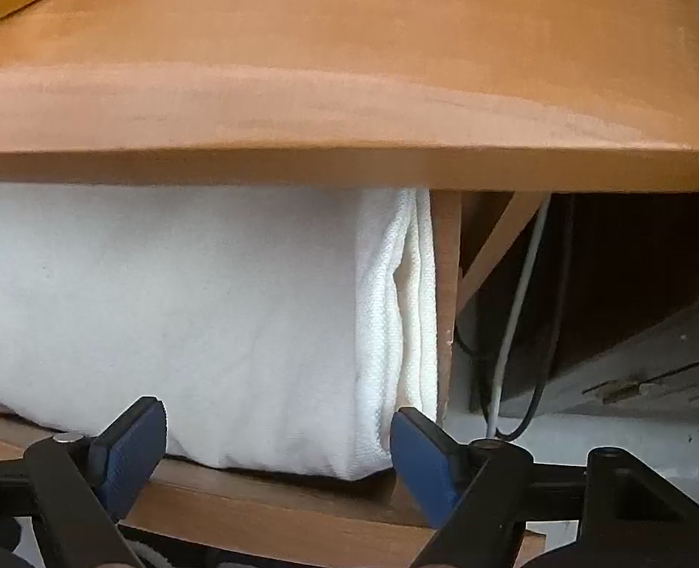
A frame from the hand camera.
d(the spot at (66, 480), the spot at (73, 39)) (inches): 5.0
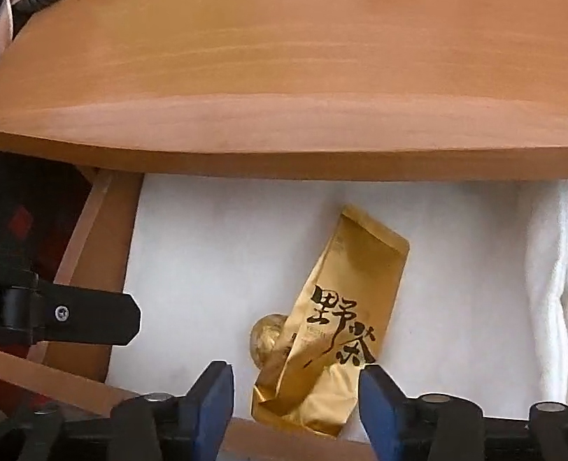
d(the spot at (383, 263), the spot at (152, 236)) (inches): 6.4
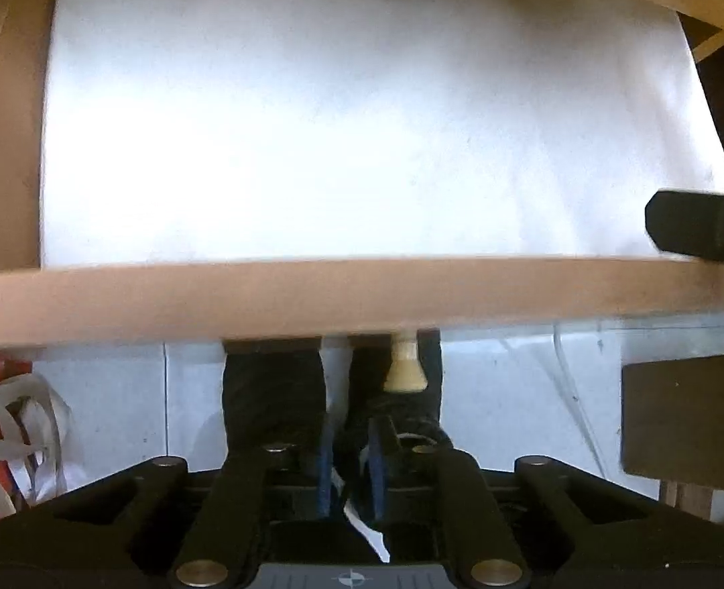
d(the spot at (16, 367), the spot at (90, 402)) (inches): 3.5
